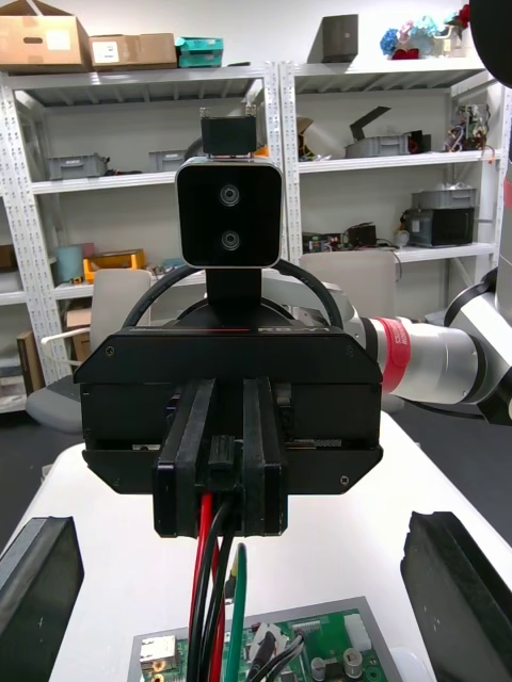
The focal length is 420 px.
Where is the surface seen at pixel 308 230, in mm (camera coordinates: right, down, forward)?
(419, -811, 3114)

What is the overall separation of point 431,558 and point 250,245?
12.5 centimetres

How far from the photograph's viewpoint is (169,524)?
9.4 centimetres

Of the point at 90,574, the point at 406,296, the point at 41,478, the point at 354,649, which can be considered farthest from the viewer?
the point at 406,296

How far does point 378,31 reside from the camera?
2.64m

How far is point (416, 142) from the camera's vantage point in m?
2.68

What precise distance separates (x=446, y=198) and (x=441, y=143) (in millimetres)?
475

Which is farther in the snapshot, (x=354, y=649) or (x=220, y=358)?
(x=354, y=649)

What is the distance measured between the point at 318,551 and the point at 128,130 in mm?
2792

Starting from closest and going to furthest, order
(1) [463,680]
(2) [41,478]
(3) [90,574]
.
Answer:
(1) [463,680], (3) [90,574], (2) [41,478]

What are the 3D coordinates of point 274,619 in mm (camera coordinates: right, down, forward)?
(18, 227, 335)

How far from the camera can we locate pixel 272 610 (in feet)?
1.67

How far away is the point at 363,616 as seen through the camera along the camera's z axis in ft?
1.08

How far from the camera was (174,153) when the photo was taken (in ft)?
7.93

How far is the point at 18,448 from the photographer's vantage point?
2.33 meters

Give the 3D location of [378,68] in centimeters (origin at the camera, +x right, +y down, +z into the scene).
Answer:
(71.4, -154.2, 235.2)

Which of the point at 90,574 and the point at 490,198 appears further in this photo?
the point at 490,198

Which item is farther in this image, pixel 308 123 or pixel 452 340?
pixel 308 123

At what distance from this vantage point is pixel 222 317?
18.7cm

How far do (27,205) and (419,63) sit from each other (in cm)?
235.4

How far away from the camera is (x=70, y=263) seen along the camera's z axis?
2565 millimetres

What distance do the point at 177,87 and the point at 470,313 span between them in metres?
2.55

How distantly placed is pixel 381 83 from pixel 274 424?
121.27 inches
